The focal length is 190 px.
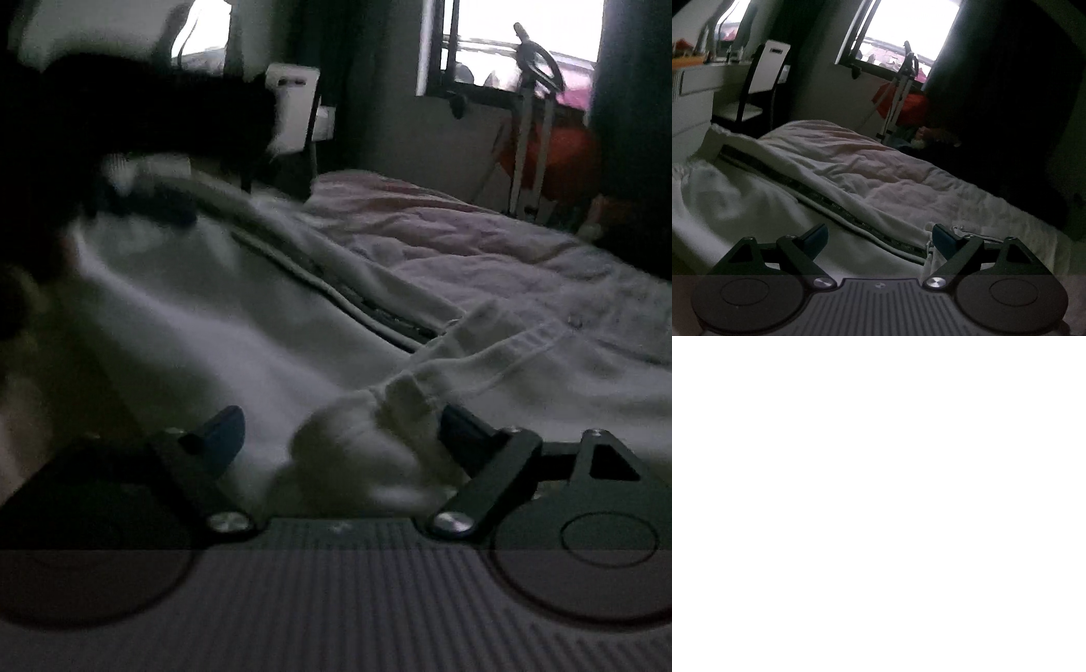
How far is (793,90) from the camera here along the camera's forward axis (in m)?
1.532

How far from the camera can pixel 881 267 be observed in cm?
24.2

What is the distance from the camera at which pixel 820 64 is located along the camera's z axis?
1.454 meters

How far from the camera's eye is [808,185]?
28.3 centimetres

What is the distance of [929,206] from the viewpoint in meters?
0.453

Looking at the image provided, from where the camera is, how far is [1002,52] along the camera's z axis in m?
1.074

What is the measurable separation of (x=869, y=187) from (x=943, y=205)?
20.2cm

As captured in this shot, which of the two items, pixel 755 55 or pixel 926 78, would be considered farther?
pixel 926 78

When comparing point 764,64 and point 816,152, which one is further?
point 764,64

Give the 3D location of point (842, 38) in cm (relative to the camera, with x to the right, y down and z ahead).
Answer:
(-33.7, -127.9, 134.9)

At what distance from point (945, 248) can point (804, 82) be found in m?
1.860

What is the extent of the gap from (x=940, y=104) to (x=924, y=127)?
271 millimetres

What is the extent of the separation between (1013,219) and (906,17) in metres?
1.852

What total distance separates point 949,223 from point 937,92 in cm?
127.3

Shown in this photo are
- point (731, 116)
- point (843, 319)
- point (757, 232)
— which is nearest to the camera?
point (843, 319)

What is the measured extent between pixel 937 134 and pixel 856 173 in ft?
3.387

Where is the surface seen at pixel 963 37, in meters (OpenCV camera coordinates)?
(0.677, -1.157, 1.114)

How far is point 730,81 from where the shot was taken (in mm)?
770

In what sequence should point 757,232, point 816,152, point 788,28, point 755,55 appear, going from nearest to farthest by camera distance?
point 757,232, point 816,152, point 755,55, point 788,28

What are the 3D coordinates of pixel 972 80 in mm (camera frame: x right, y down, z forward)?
(745, -805, 1254)

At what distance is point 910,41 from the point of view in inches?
56.00

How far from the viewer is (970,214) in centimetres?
48.7

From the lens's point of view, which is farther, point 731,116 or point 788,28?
point 788,28
